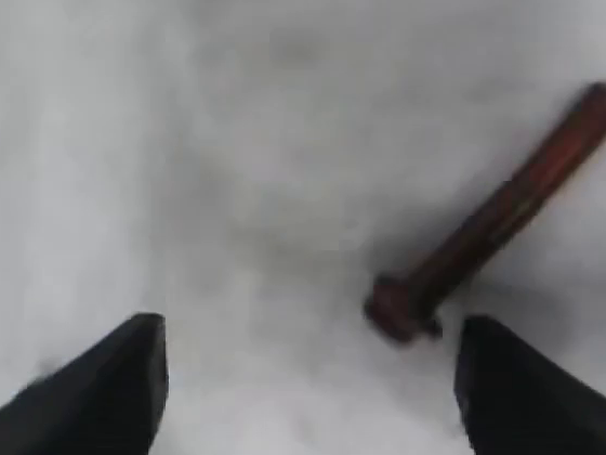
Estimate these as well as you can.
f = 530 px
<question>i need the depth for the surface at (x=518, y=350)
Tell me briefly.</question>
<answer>Estimated at 9.9 cm.</answer>
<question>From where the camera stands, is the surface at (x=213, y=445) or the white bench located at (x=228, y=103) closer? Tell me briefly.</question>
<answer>The white bench located at (x=228, y=103), it seems.</answer>
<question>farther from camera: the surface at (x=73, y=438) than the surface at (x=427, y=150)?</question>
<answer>No</answer>
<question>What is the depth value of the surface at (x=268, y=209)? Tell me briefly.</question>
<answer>13.7 cm or so.</answer>
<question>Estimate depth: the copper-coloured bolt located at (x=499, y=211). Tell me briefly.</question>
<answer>Looks like 12.1 cm.</answer>
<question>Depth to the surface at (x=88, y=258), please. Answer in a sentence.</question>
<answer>Its depth is about 15.3 cm.</answer>
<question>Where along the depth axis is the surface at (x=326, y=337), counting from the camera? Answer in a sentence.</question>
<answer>It's 14.0 cm away.</answer>
